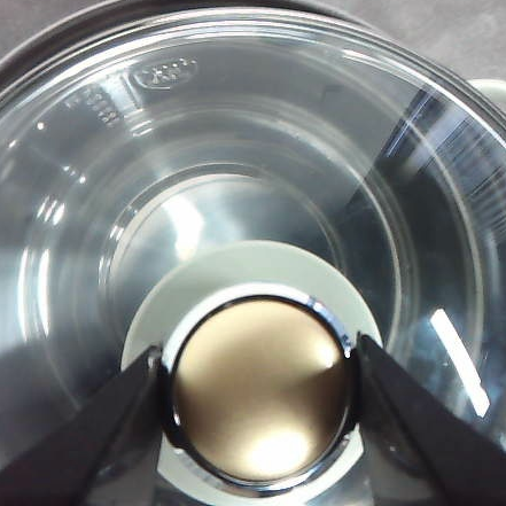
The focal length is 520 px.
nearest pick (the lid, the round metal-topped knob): the round metal-topped knob
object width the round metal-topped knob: 39 millimetres
